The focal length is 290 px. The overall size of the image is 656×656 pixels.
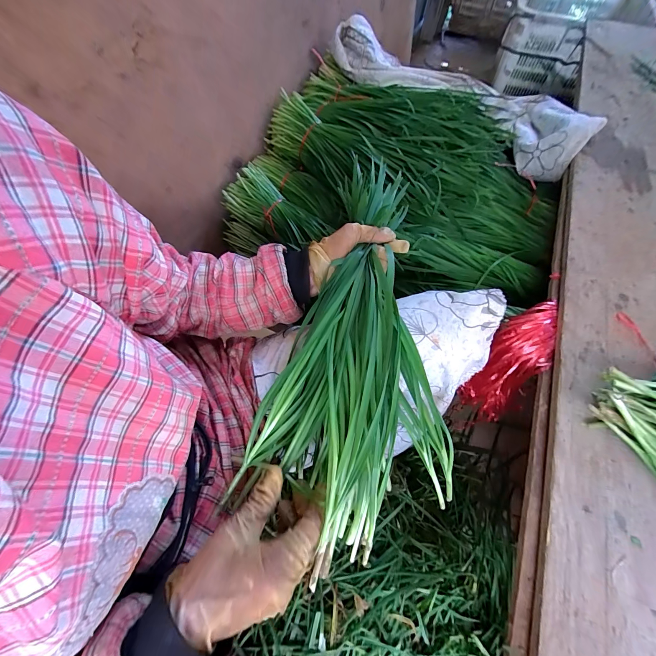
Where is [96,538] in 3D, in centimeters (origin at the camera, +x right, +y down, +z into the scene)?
(-13.8, 12.5, 17.3)

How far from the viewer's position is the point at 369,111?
637 millimetres

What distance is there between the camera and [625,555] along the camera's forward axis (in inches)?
11.29

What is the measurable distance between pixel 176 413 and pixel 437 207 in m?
0.547

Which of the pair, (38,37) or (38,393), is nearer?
(38,393)

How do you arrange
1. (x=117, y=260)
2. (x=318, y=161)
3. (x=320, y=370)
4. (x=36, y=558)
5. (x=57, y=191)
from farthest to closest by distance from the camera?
1. (x=318, y=161)
2. (x=320, y=370)
3. (x=117, y=260)
4. (x=57, y=191)
5. (x=36, y=558)

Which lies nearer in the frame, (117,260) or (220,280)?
(117,260)

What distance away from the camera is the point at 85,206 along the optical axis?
179 millimetres

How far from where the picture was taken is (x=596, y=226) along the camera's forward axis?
498mm

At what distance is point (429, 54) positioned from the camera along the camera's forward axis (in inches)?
59.72

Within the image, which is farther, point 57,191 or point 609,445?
point 609,445

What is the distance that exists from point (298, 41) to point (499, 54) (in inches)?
35.16

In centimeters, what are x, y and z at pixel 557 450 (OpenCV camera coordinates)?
(25.8, 13.8, 32.7)

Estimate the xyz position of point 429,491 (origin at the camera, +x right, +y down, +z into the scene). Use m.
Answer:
(0.209, 0.336, 0.598)

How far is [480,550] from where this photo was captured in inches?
22.69

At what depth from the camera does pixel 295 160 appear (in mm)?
683

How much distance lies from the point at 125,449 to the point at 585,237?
2.229 ft

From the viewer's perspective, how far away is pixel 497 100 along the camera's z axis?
2.233ft

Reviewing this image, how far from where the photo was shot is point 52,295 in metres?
0.160

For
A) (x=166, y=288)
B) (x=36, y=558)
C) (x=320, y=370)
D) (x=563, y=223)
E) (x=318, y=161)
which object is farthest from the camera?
(x=318, y=161)

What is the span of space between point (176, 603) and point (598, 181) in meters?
0.844

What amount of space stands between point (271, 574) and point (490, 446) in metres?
0.655

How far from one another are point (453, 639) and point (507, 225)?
0.730 metres
